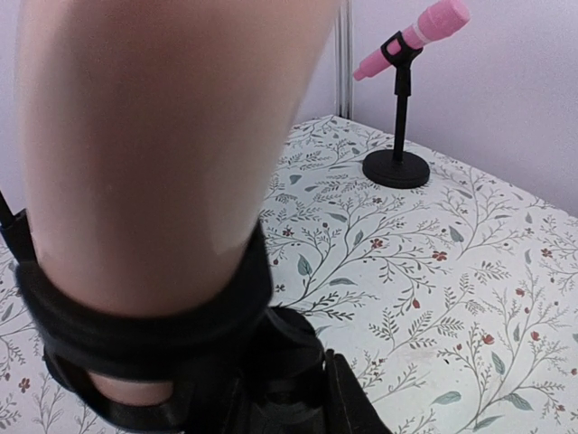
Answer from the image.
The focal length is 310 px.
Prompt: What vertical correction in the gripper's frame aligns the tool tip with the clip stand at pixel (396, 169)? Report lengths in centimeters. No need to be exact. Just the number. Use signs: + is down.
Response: 5

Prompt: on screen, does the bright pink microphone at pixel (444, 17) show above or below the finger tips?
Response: above

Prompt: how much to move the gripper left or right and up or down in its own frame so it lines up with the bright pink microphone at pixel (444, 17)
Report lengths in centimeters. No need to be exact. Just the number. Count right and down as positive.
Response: 18, -17

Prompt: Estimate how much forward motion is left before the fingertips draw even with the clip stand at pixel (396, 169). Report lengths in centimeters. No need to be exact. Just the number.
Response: 38

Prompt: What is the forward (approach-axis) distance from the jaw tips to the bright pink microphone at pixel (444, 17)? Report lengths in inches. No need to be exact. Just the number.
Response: 11

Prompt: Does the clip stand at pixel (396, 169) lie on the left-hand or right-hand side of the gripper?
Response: right

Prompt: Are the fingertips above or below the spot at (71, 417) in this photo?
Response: above

